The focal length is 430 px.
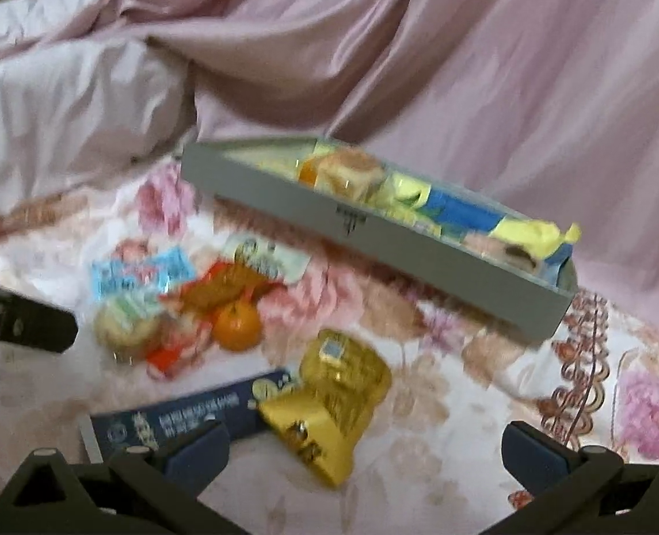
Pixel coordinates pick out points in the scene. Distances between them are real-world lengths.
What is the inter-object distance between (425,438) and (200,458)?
19.0 cm

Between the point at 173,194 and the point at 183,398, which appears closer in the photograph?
the point at 183,398

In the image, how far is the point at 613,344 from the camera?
0.941 ft

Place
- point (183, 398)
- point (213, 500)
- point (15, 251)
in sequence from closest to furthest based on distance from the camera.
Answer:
point (213, 500) → point (183, 398) → point (15, 251)

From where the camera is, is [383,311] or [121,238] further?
[121,238]

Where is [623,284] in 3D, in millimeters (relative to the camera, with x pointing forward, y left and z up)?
(536, -444, -13)

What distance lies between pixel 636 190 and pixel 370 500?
1.810ft

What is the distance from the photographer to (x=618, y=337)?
0.298m

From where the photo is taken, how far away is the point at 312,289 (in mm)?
350

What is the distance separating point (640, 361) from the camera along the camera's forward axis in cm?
27.1

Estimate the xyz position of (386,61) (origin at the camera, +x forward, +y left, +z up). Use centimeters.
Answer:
(50.8, -6.8, 27.1)

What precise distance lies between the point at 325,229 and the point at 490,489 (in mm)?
214

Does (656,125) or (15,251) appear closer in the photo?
(15,251)

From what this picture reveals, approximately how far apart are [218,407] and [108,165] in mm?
359

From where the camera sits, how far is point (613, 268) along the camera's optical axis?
540mm

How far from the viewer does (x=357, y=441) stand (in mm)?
240

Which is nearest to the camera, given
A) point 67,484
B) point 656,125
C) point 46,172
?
point 67,484

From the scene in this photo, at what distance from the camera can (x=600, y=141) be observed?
47.4 centimetres

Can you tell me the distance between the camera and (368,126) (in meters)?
0.619

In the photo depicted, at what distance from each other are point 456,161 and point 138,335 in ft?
1.634

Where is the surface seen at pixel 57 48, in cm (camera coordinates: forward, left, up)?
(35.3, 30.1, 25.0)

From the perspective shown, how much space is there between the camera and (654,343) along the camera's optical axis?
0.307 meters
